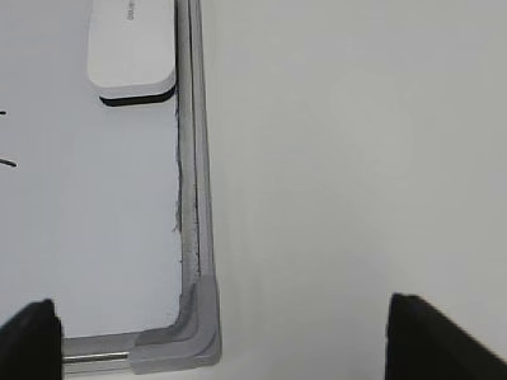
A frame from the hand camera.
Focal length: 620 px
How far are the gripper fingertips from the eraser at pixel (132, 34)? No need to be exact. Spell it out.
three hundred fifty-five millimetres
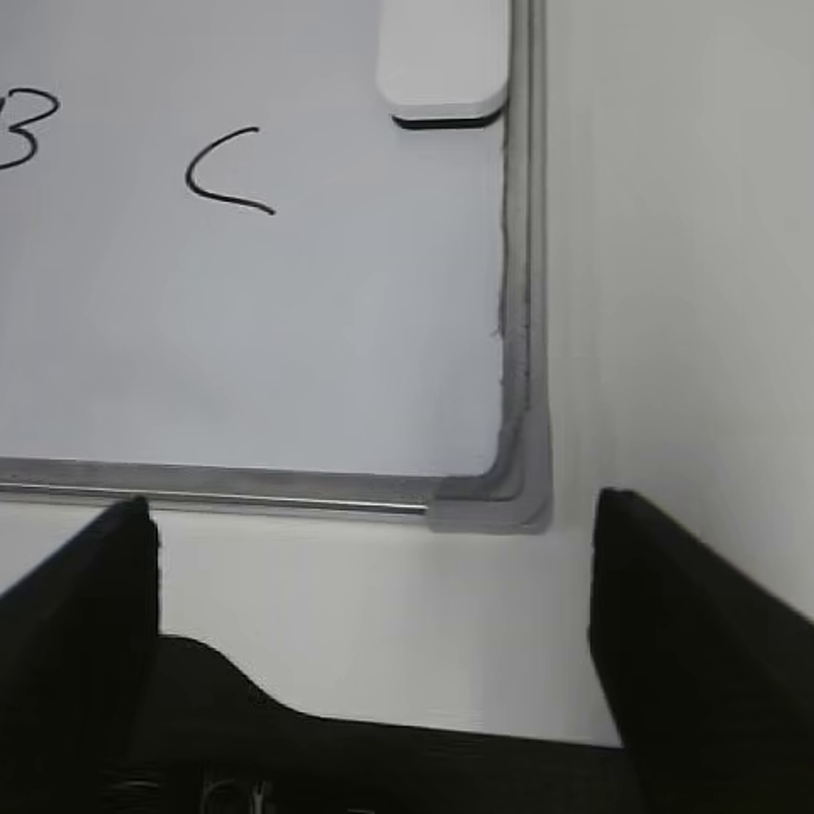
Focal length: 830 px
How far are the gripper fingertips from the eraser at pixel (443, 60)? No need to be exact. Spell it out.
three hundred fifteen millimetres
